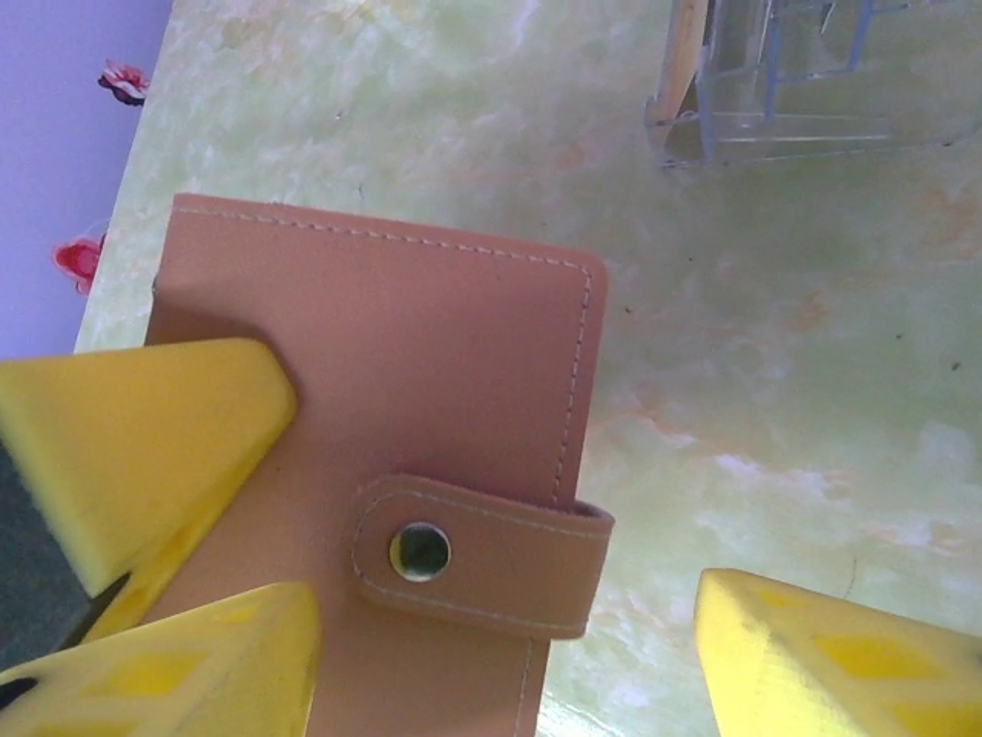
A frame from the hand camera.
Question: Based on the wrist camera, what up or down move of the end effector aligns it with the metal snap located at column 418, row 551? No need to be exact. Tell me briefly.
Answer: About 5 millimeters up.

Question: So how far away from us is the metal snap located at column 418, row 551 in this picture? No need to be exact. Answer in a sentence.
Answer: The depth is 96 millimeters.

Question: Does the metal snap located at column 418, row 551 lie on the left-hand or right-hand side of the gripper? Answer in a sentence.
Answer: The answer is left.

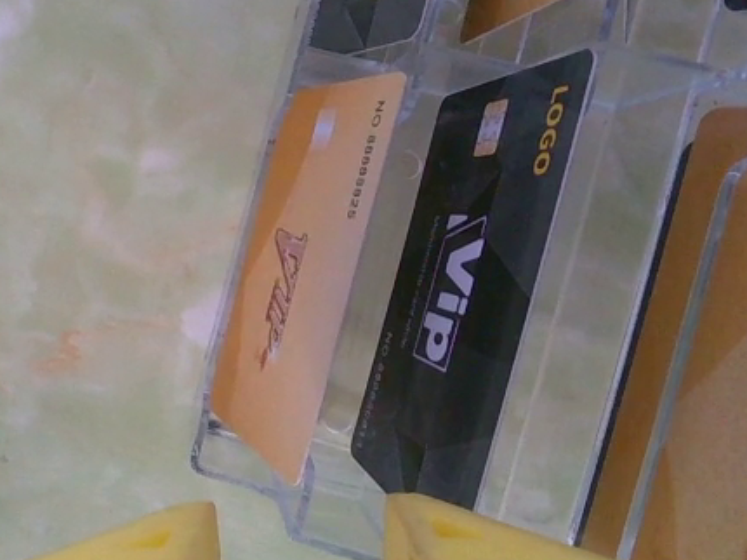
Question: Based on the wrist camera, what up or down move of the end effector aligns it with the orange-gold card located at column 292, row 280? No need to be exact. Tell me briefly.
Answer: About 4 millimeters up.

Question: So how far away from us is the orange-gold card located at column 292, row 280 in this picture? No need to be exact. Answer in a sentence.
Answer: The depth is 154 millimeters.

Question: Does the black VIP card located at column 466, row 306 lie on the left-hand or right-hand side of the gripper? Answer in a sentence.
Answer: The answer is right.

